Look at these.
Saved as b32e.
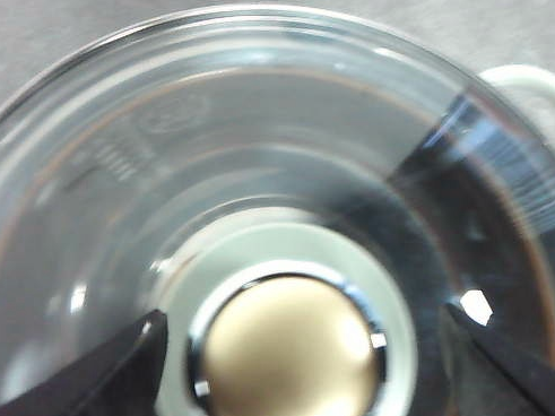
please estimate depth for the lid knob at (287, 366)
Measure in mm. 114 millimetres
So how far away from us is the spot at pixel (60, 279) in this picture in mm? 211 millimetres
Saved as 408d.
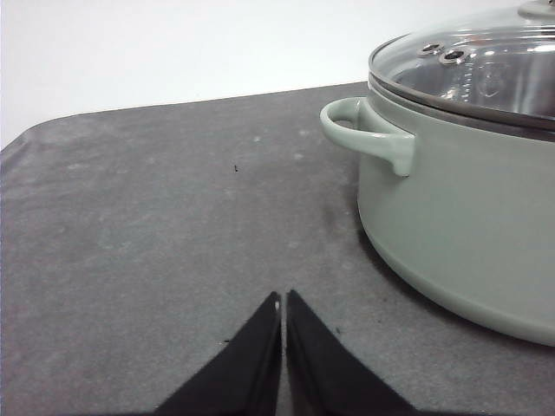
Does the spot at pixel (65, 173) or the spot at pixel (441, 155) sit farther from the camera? the spot at pixel (65, 173)
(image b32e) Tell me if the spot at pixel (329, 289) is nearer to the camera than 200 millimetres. yes
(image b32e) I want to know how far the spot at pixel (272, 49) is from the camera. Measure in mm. 193 millimetres
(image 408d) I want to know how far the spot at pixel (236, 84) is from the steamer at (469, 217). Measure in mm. 589 millimetres
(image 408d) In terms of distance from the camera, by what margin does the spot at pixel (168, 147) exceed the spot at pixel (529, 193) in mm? 372 millimetres
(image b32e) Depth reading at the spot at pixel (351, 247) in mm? 142 millimetres
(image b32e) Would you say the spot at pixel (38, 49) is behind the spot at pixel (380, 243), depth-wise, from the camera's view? yes
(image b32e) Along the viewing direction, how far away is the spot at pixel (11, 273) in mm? 192 millimetres
